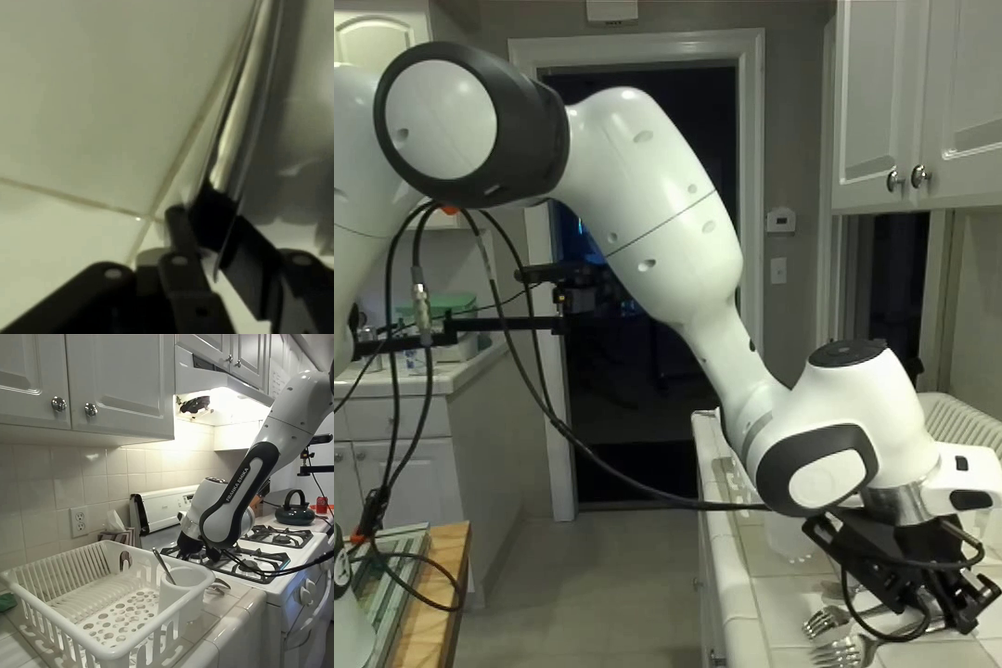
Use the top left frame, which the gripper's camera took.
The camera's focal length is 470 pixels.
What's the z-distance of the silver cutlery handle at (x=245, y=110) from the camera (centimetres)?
14.1
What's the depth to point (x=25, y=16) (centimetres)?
12.3
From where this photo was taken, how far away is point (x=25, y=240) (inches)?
7.4
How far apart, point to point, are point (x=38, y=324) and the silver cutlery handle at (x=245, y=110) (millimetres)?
84
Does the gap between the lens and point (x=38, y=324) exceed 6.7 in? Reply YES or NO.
NO
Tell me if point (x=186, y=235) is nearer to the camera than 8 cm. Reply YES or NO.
NO
